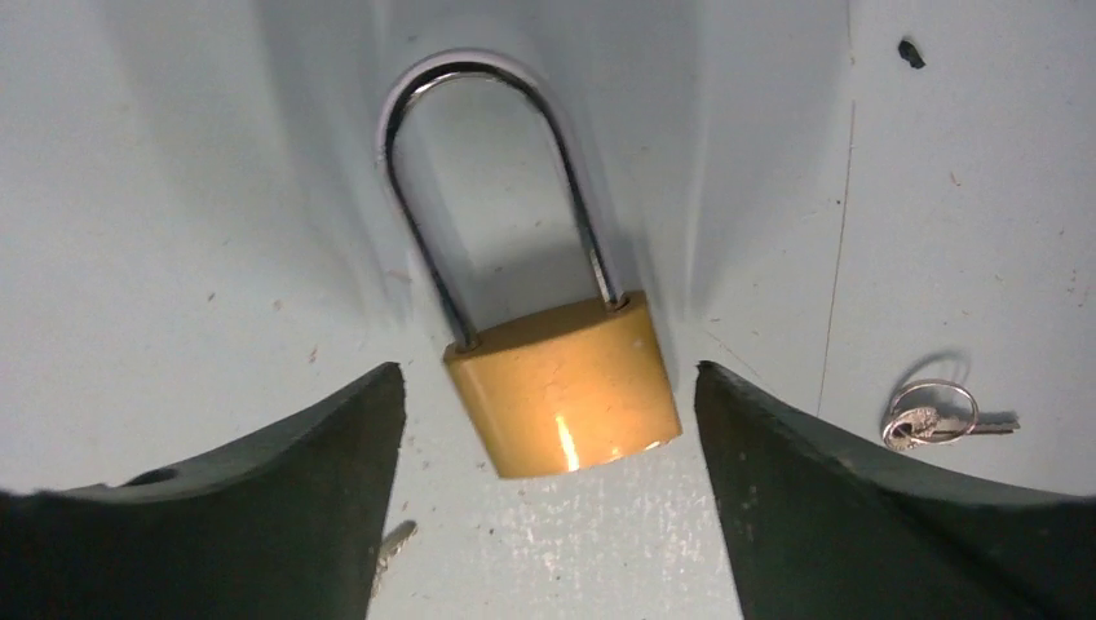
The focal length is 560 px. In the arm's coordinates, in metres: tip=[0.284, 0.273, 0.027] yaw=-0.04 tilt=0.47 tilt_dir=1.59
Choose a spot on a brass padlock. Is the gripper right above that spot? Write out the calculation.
Brass padlock: at (565, 402)
Spot straight below the gripper: (550, 376)
Error right in the image ~ 0.004 m
Error up in the image ~ -0.005 m
Image right, in the arm's axes = (cos(yaw), sin(yaw)) = (cos(-0.04), sin(-0.04)) = (0.999, -0.040)
Image up, in the arm's axes = (-sin(yaw), cos(yaw)) = (0.040, 0.999)
Move = error right * image right + error up * image up = 0.004 * (0.999, -0.040) + (-0.005) * (0.040, 0.999) = (0.004, -0.005) m
Target = tip + move = (0.284, 0.273) + (0.004, -0.005) = (0.288, 0.268) m
Length of the move = sqrt(0.004**2 + (-0.005)**2) = 0.006 m
Lined up (within 0.02 m)? 0.006 < 0.02, so yes
